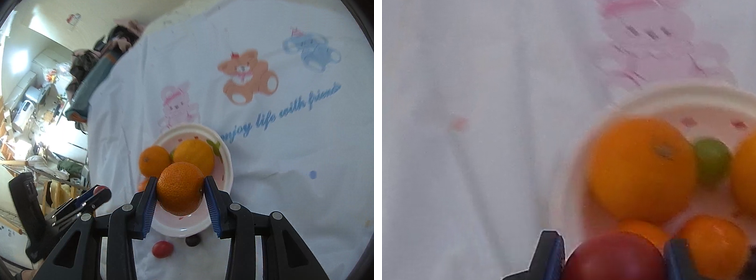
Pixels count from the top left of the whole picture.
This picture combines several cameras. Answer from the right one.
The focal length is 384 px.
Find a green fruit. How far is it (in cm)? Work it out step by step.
Location: (711, 160)
Opposite edges: (710, 137), (716, 185)
Span in pixels = √((716 - 710)² + (185 - 137)²) = 48 px
True span ≈ 3.0 cm
Distance = focal length × true span / span in pixels = 384 × 3.0 / 48 = 24.0 cm
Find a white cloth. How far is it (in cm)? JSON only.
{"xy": [411, 100], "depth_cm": 24.3}
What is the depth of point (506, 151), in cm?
23.7
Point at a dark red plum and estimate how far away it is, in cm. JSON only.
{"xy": [613, 278], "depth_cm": 10.0}
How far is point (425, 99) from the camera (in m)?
0.245
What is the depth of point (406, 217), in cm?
20.1
